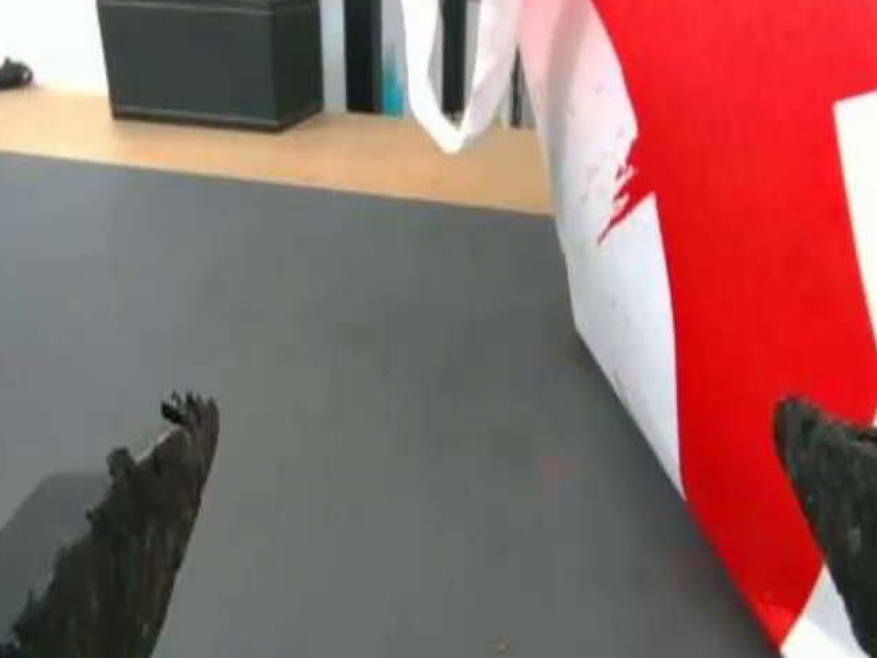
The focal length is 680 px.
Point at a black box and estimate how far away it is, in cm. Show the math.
Pixel: (216, 60)
Opposite edges: (105, 57), (320, 62)
Size in the image = √((320 − 105)² + (62 − 57)²) = 215 px
Real size ≈ 22.8 cm
Depth = focal length × real size / size in the image = 680 × 22.8 / 215 = 72.1 cm
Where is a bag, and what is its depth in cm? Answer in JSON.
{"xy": [827, 133], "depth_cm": 15.6}
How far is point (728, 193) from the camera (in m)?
0.183
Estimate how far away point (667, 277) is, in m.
0.211
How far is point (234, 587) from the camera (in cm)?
23.9
